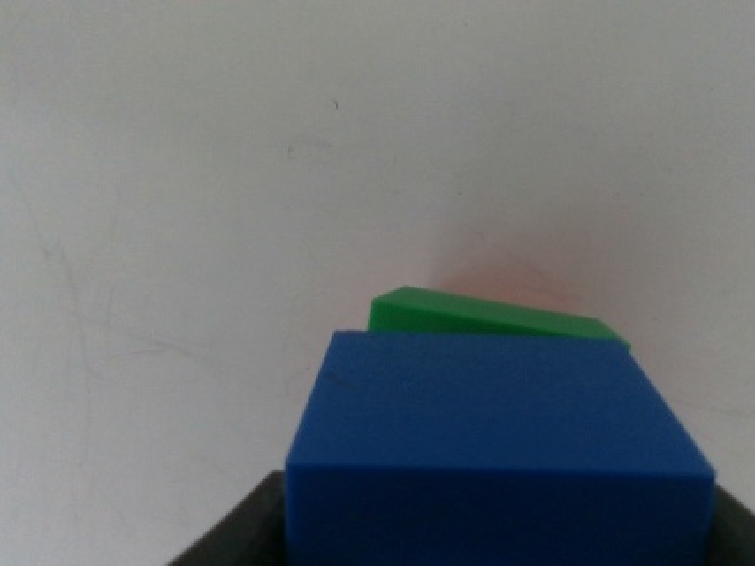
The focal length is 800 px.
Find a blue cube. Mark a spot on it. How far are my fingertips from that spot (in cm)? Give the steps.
Where the fingertips would meet: at (476, 538), depth ≈ 11.9 cm
Blue cube: at (499, 474), depth ≈ 9.9 cm
Forward = object depth − fingertip depth = 9.9 − 11.9 = -2.0 cm
Right of the fingertips ≈ 0.2 cm
Down from the fingertips ≈ -1.3 cm
Straight-line distance = √(forward² + right² + down²) = √((-2.0)² + 0.2² + (-1.3)²) = 2.4 cm
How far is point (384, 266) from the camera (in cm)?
24.3
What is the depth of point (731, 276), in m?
0.239
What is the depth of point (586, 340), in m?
0.156
